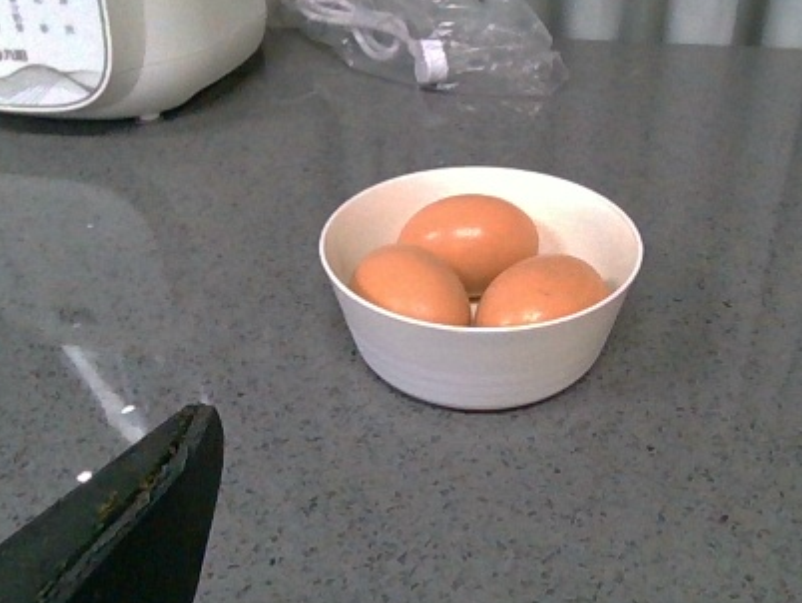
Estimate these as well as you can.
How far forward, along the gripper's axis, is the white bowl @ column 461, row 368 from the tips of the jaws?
0.131 m.

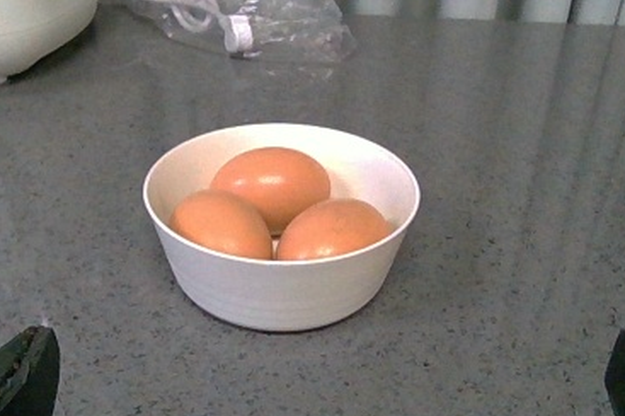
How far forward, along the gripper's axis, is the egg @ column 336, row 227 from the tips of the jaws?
0.152 m.

